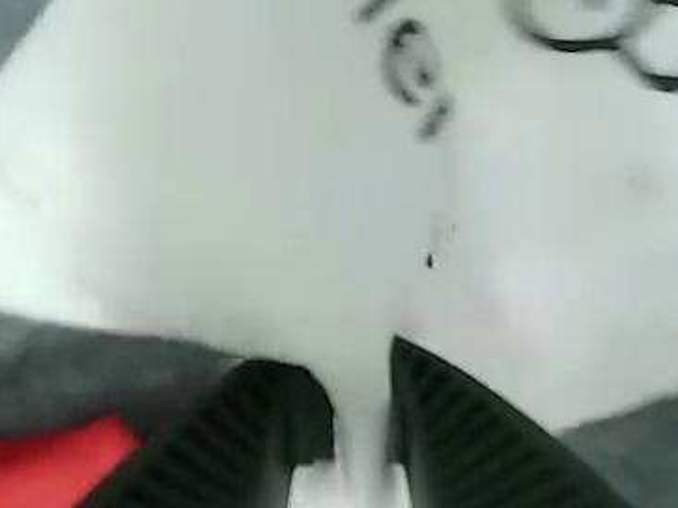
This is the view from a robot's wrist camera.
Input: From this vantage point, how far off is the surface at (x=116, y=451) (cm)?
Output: Looks like 18.1 centimeters.
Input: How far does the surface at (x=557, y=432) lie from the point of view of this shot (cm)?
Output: Its depth is about 20.6 centimeters.
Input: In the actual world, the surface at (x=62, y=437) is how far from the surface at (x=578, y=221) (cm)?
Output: Around 11.8 centimeters.
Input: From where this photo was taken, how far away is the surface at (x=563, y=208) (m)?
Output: I'd say 0.170 meters.
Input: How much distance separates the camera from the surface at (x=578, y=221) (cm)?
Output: Around 17.2 centimeters.
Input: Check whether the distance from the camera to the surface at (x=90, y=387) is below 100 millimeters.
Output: Nope
